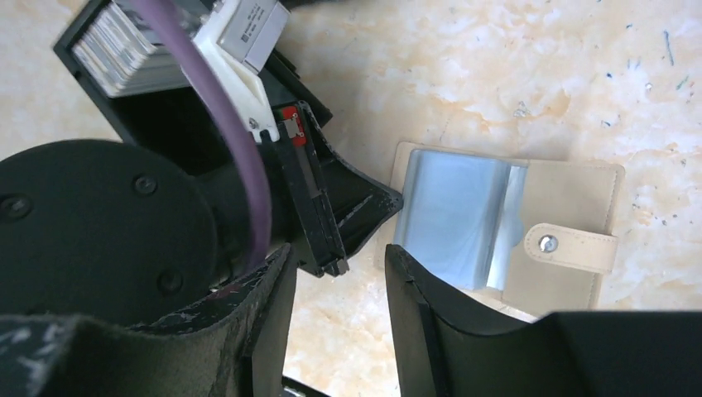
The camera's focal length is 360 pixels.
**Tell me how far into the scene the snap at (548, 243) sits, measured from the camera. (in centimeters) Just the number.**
26

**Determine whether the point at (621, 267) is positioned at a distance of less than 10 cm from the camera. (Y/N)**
N

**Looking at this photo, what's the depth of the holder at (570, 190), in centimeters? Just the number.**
26

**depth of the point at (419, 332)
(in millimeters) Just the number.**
83

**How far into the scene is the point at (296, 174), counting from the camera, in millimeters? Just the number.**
182

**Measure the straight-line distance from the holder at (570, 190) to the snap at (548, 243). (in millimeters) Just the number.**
41

